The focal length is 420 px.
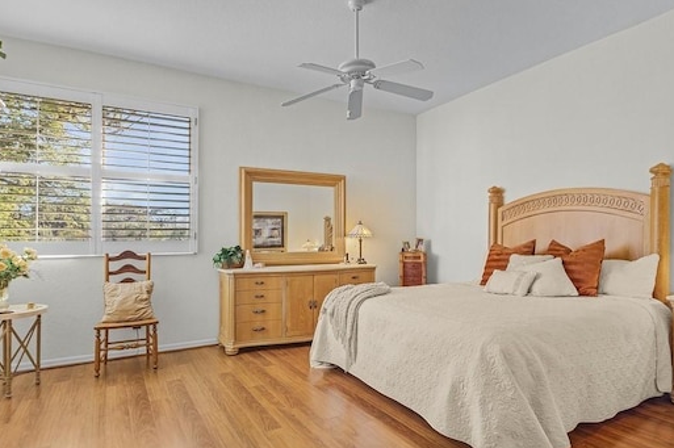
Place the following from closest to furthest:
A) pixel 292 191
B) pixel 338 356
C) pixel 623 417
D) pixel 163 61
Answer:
pixel 623 417 < pixel 338 356 < pixel 163 61 < pixel 292 191

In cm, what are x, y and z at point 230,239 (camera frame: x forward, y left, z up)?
(459, 118, -18)

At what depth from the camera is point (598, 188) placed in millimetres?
3702

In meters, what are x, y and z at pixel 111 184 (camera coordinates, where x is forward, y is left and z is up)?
(4.04, 2.20, 0.38)

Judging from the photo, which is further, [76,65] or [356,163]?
[356,163]

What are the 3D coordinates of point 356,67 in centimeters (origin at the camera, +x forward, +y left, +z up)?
(286, -13, 106)

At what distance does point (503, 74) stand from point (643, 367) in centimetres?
308

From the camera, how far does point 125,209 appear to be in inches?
161

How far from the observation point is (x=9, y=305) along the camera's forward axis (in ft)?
11.3

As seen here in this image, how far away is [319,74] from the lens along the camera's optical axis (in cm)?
440

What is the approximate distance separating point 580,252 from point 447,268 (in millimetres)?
2000

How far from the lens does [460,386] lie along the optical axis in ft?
7.20

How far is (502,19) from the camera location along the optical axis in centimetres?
334

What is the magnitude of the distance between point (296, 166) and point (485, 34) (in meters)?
2.42

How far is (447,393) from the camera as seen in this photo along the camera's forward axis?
2244mm

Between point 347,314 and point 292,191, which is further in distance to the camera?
point 292,191

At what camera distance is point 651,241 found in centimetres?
328

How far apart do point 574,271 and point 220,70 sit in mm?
3841

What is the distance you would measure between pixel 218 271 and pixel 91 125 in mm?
1872

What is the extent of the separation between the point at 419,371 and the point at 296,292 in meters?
2.13

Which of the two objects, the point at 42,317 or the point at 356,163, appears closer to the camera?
the point at 42,317

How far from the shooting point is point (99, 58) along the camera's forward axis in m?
3.99

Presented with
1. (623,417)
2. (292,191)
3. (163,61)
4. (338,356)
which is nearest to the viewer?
(623,417)
